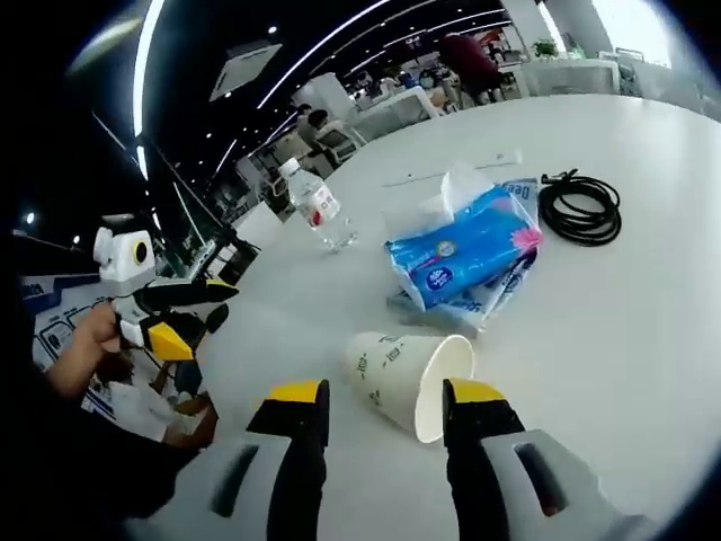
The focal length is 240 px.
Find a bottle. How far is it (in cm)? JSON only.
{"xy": [311, 197], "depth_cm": 35.0}
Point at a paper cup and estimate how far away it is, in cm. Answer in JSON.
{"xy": [399, 372], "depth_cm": 13.9}
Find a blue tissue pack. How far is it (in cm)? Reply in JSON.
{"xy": [448, 259], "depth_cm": 20.4}
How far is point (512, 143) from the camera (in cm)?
38.6
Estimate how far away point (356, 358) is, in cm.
17.7
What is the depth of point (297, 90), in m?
3.725
